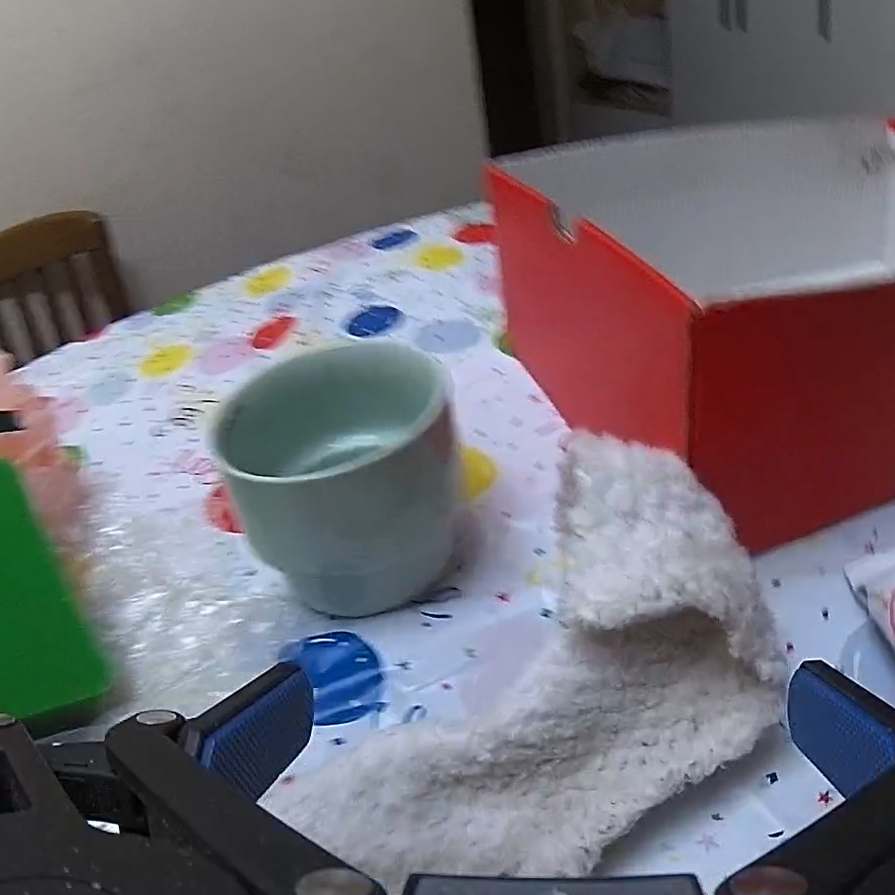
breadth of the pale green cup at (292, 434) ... 7.8 centimeters.
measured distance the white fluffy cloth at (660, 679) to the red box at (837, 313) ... 12.0 centimeters.
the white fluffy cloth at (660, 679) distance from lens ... 19.5 centimeters.
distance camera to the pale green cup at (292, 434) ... 28.4 centimeters.
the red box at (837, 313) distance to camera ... 20.9 centimeters.
